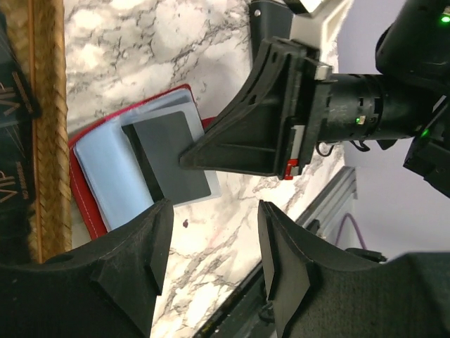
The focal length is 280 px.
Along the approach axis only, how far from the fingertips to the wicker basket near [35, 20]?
Approx. 106 mm.
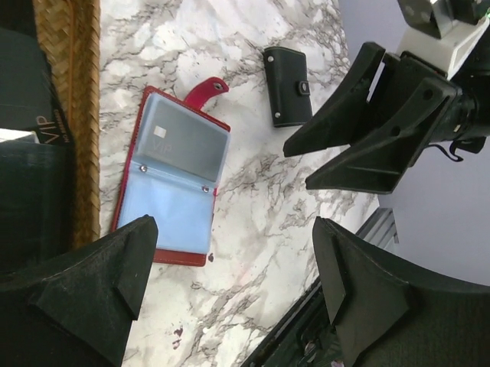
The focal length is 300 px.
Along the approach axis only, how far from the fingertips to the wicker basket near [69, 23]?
Approx. 166 mm.
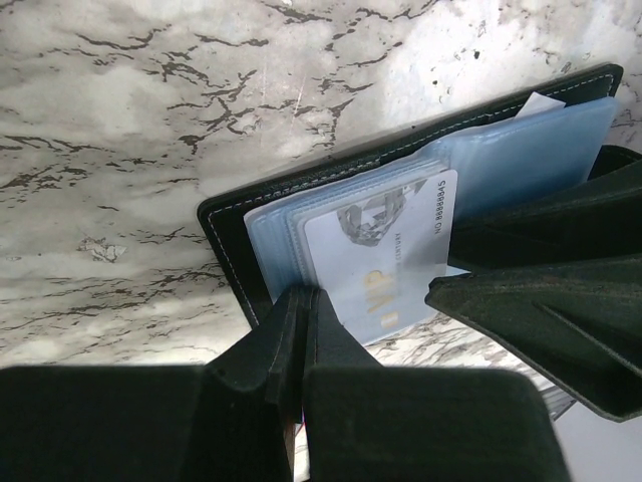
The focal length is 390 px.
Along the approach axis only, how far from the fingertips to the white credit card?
Approx. 9 mm.
